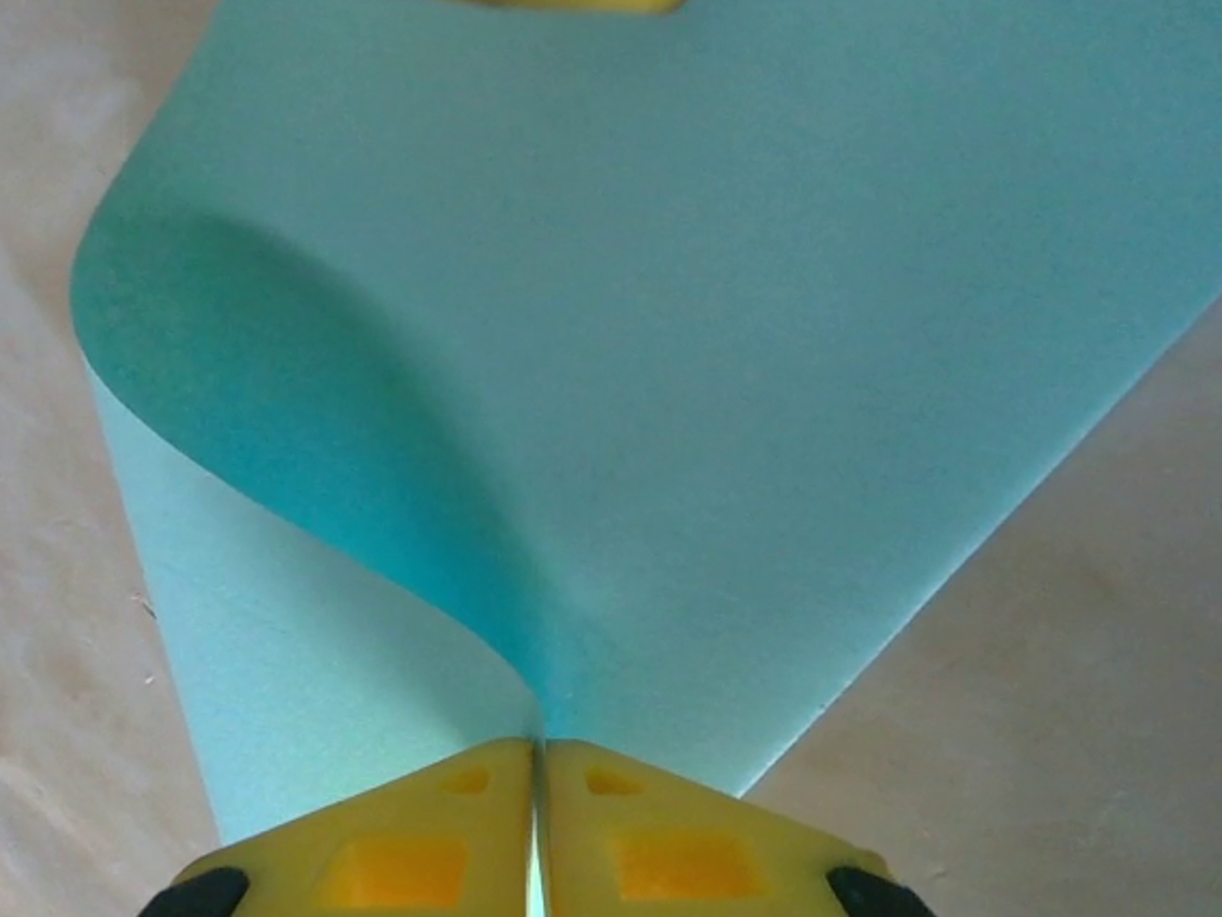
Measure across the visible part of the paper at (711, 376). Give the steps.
Physical size ≈ 12.1 cm
Endpoints: (103, 412), (1160, 351)
Size in the image = sqrt((1160 - 103)^2 + (412 - 351)^2) = 1059 px
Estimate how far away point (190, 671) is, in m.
0.122
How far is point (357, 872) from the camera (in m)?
0.070
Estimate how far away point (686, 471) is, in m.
0.086
